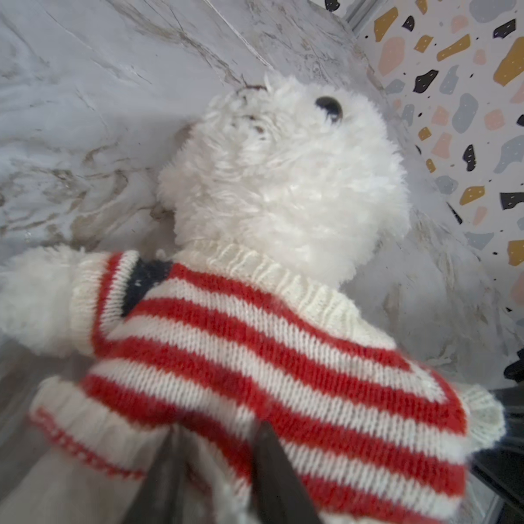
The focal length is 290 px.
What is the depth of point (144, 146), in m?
0.22
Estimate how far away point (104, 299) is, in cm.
11.9
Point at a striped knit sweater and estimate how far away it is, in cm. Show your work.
Pixel: (223, 343)
Opposite edges: (71, 322), (465, 466)
Size in pixels = sqrt((465 - 71)**2 + (466 - 322)**2) = 419 px
Real size ~ 14.7 cm
Depth = focal length * real size / size in pixels = 290 * 14.7 / 419 = 10.2 cm
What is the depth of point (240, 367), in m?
0.10
